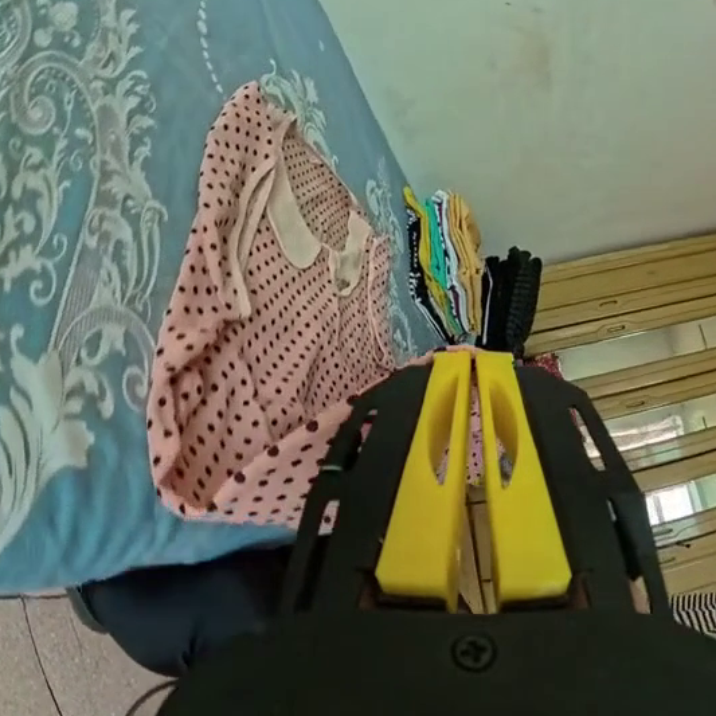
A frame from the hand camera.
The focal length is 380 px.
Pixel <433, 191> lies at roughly 5.5 feet from the camera.
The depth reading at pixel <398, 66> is 3.6 feet.
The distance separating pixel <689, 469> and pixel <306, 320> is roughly 7.5 feet.
